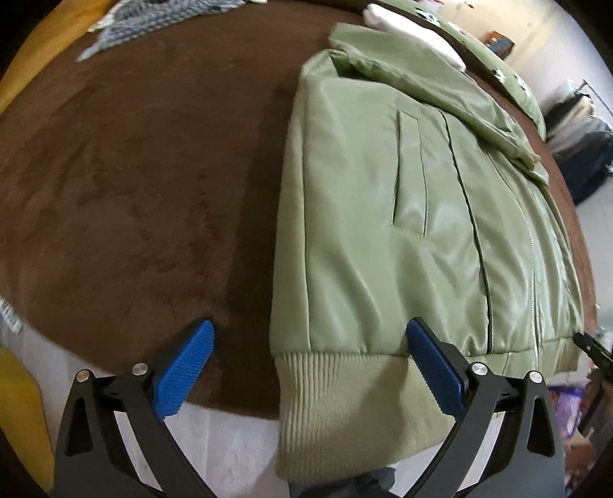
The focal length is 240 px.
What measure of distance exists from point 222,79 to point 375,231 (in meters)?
0.212

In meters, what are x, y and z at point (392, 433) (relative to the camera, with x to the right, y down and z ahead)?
(0.039, 0.082, 0.080)

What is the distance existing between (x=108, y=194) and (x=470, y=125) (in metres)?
0.405

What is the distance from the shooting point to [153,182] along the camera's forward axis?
0.126 meters

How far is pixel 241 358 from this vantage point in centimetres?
11.3

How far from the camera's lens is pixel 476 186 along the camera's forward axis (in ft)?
0.638

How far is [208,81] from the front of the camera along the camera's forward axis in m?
0.174

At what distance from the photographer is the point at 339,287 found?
10.4cm

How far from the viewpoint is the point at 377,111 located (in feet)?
0.557

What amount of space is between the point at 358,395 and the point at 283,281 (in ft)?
0.204

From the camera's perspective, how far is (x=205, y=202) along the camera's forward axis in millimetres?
132

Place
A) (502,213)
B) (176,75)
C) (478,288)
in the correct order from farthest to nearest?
1. (502,213)
2. (176,75)
3. (478,288)

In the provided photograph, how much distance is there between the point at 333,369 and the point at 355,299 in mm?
33

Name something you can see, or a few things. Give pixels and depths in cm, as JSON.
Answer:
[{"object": "green jacket", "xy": [402, 214], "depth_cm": 14.2}, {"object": "ribbed hem", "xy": [345, 398], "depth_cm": 8.8}, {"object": "brown bedspread", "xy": [127, 184], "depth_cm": 12.0}]

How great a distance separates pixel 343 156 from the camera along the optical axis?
0.132m

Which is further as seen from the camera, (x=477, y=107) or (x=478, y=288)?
(x=477, y=107)

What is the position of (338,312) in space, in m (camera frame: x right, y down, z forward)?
(0.013, 0.025, 0.100)

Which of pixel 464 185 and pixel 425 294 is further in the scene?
pixel 464 185
